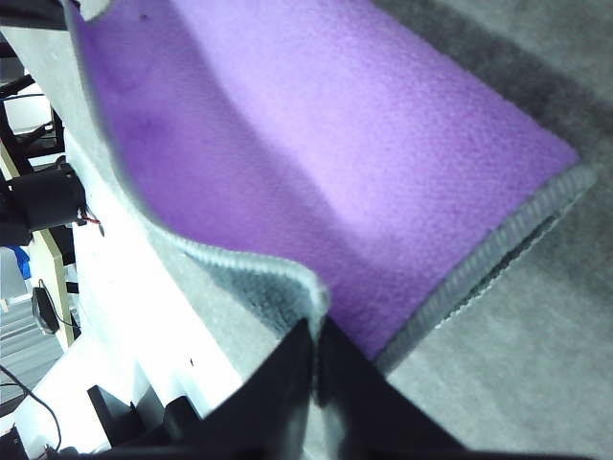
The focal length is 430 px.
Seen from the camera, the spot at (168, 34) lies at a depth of 196 millimetres.
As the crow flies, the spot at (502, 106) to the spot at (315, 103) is 63 millimetres.
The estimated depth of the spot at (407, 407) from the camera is 78 millimetres.
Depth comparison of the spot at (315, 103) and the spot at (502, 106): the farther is the spot at (315, 103).
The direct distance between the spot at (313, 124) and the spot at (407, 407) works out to 105 millimetres.
